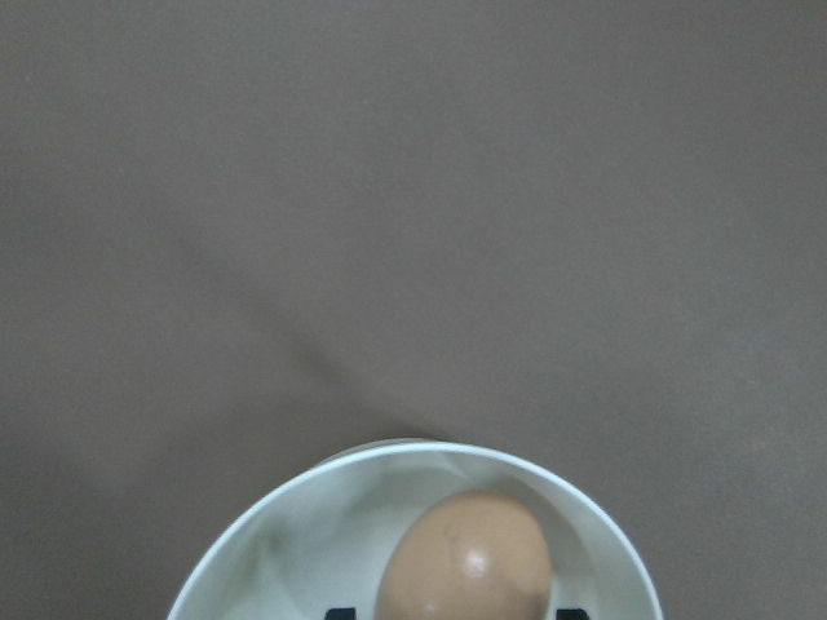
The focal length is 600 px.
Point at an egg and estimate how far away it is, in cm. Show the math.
Pixel: (468, 556)
Opposite edges: (393, 556), (549, 556)
Size in pixels = 549 − 393 = 156 px
Real size ≈ 4.0 cm
Distance from the camera = focal length × real size / size in pixels = 600 × 4.0 / 156 = 15.4 cm
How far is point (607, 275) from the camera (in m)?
0.183
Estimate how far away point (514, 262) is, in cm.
17.9
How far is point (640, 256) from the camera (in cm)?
18.3
